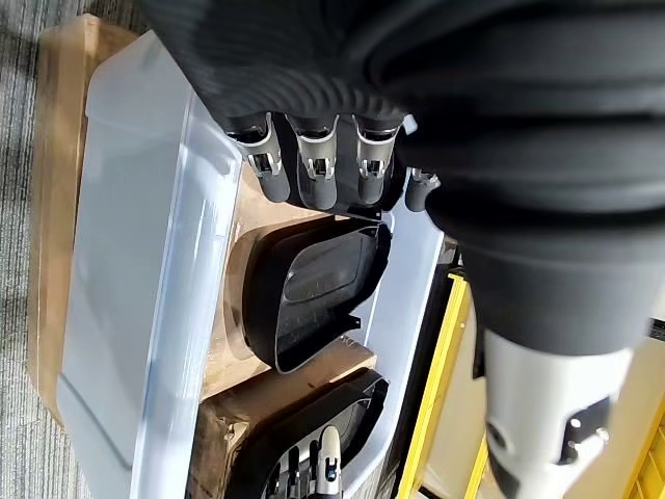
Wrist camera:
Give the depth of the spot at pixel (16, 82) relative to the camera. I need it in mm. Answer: 445
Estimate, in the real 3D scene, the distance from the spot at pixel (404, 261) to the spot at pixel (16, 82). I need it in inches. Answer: 23.7
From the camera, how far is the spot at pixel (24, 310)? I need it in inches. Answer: 20.7
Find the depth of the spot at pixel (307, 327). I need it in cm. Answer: 34.6
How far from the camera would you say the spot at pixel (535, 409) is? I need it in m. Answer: 0.064
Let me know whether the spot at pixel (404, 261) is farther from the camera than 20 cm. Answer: Yes
